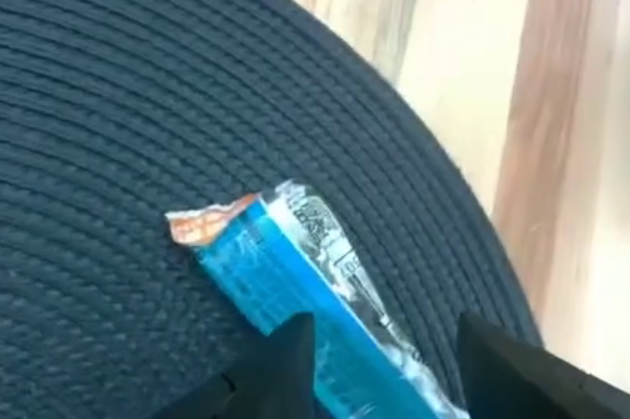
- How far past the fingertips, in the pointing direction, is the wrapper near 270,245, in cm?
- 1.5 centimetres
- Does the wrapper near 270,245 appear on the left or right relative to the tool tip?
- Left
